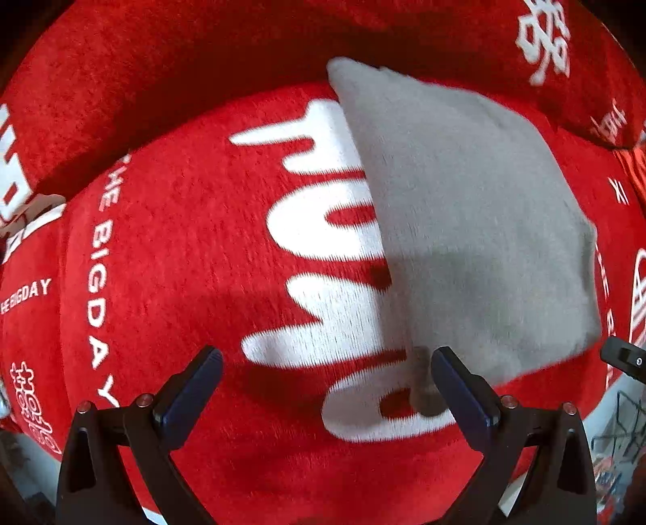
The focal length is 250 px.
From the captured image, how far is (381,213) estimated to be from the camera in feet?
0.47

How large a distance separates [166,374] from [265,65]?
11.73 inches

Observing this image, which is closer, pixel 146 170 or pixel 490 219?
pixel 490 219

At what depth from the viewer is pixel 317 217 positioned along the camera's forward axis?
0.19 meters

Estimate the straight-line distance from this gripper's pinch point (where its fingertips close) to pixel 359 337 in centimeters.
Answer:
4.8

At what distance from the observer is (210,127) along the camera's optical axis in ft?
0.71

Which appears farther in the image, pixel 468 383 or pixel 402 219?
pixel 402 219

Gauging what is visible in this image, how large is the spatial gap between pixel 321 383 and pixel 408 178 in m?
0.15

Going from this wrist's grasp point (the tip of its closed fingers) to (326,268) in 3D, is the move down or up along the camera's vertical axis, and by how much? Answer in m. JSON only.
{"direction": "up", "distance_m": 0.039}

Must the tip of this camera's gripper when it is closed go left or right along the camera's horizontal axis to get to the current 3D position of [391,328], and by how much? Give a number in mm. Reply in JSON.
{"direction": "right", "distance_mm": 47}

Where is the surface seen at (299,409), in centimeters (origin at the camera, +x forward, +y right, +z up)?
(16.1, -1.8, -9.7)

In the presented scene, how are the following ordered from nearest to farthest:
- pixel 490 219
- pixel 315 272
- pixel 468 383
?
pixel 468 383 → pixel 490 219 → pixel 315 272

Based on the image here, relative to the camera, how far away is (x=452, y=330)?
12.2 cm

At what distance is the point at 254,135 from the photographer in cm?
20.6

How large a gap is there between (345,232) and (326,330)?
0.07m

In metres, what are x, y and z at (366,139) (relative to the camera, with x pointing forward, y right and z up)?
(0.156, 0.029, 0.094)

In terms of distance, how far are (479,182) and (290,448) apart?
0.24 metres

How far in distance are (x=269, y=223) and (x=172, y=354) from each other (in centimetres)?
13.3

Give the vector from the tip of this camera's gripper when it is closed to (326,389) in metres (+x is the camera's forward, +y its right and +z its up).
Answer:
(0.033, 0.001, -0.046)

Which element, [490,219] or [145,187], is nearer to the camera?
[490,219]

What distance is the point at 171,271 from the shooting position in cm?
18.3

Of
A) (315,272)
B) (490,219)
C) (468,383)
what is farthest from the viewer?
(315,272)

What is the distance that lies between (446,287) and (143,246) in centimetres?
24.8

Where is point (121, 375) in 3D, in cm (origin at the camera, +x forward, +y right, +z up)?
(16.3, -19.2, -9.6)

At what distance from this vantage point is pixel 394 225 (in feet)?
0.45

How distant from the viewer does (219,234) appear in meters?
0.19

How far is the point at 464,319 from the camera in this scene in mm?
123
